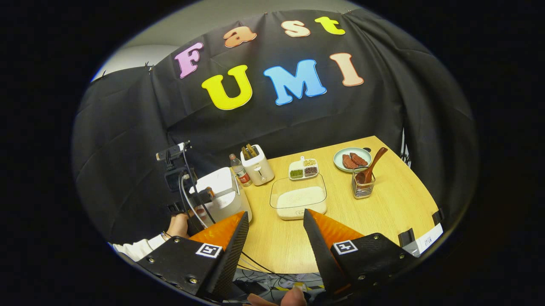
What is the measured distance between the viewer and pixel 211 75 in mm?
706

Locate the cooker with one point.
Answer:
[222,195]

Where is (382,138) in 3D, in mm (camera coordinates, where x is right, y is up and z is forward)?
(836, 154, 794)

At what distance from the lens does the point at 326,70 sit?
68.0cm

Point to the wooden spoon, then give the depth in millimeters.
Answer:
(372, 165), 394 millimeters

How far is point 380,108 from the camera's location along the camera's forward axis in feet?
2.309

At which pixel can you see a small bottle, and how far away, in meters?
[240, 174], 0.716 meters

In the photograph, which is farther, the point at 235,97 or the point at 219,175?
the point at 235,97

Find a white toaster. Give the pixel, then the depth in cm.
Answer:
[256, 168], 67.3 cm

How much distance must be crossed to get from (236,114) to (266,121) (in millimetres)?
210

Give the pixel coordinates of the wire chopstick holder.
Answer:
[363,189]

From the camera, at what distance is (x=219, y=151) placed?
985 millimetres

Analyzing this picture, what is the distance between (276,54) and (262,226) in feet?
3.535

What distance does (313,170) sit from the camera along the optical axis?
684 mm

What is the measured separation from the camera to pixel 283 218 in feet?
1.551

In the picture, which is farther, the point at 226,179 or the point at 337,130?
the point at 337,130

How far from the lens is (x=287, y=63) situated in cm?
68.2

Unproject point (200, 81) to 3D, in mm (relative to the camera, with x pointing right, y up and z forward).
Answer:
(-510, 591, 715)

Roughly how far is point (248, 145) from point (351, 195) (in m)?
0.575

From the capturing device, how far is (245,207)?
1.674 ft

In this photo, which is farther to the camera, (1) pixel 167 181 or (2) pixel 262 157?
(2) pixel 262 157

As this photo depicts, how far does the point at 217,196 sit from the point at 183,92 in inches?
34.16
